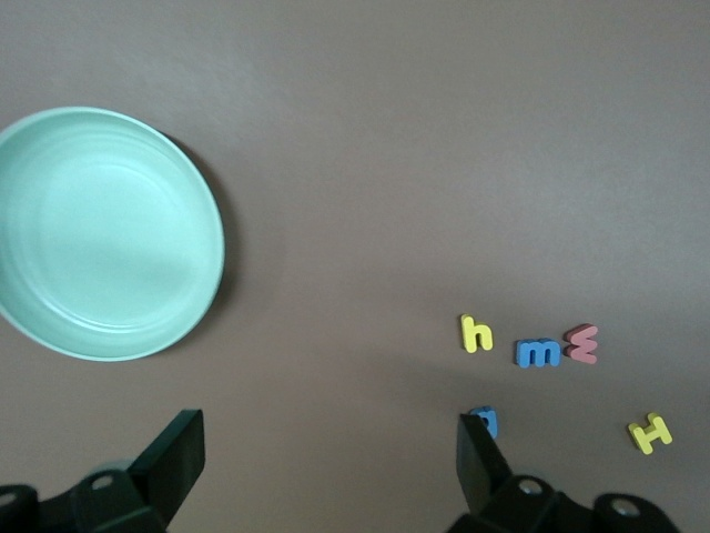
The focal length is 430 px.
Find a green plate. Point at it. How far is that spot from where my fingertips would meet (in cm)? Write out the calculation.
Where the fingertips would meet: pixel (331, 434), depth ≈ 16.4 cm
Green plate: pixel (112, 238), depth ≈ 35.4 cm
Forward = object depth - fingertip depth = 35.4 - 16.4 = 19.0 cm
Right of the fingertips ≈ -19.4 cm
Down from the fingertips ≈ -9.0 cm
Total distance = √(forward² + right² + down²) = √(19.0² + (-19.4)² + (-9.0)²) = 28.6 cm
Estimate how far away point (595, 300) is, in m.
0.382
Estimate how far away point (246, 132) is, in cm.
34.5
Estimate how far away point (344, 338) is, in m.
0.380
